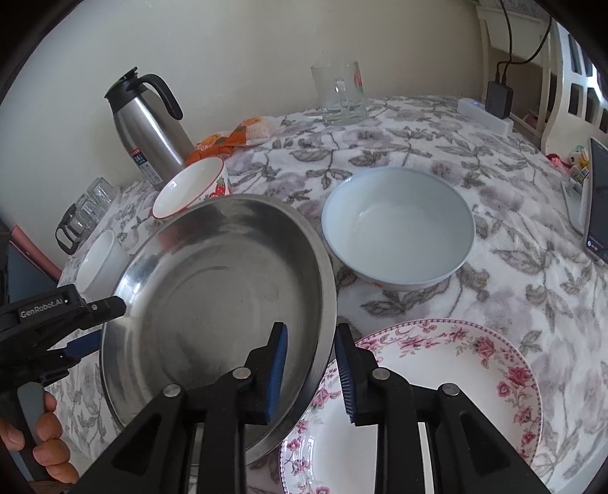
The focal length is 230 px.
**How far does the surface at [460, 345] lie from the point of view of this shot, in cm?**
Depth: 13.1 cm.

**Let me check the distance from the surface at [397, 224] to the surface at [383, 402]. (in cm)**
roughly 15.6 cm

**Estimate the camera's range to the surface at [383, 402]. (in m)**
Maybe 0.066 m.

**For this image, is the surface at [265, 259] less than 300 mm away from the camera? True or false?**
True

